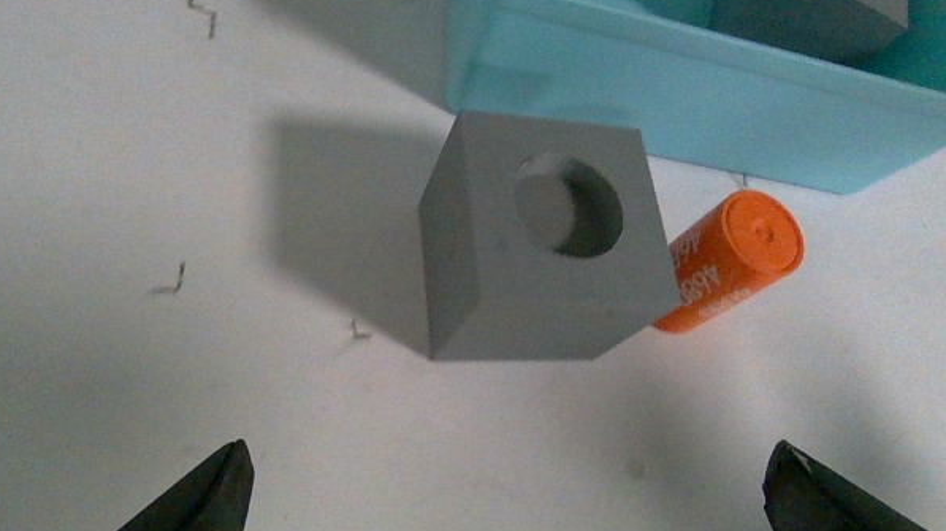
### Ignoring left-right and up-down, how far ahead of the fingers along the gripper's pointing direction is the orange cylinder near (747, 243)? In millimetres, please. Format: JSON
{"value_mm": 188}

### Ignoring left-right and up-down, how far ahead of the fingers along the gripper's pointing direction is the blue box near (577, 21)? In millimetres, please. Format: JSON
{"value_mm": 244}

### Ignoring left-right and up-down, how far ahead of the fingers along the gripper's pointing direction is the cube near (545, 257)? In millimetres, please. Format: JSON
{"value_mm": 155}

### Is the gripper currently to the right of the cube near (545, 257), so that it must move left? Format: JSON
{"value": false}

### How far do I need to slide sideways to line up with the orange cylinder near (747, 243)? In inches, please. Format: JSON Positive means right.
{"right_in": 5.2}

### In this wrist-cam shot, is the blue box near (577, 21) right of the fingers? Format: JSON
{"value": true}

